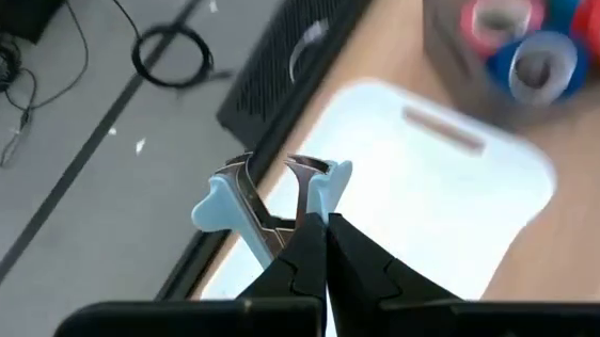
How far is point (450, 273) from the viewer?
0.25 metres

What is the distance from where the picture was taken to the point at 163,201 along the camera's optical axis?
1.27m

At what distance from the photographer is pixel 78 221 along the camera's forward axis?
1.32m

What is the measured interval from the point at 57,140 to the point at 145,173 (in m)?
0.51

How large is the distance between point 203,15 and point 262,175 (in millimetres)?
1463

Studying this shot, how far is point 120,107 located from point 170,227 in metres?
0.61

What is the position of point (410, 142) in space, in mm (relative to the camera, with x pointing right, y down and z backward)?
(84, -20, -265)

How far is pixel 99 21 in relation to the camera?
1.65 m

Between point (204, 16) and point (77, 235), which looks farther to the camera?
point (204, 16)

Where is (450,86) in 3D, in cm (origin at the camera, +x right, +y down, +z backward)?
(12.9, -7.1, -30.0)

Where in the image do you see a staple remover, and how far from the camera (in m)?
(227, 203), 0.129 m

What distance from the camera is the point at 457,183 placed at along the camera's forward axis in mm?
256

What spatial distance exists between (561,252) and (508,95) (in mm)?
117

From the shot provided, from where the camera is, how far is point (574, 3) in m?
0.27

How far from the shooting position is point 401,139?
0.878ft

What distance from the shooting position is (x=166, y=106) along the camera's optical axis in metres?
1.41

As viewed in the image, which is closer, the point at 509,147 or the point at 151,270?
the point at 509,147

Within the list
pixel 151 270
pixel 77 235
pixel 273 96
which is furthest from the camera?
pixel 77 235
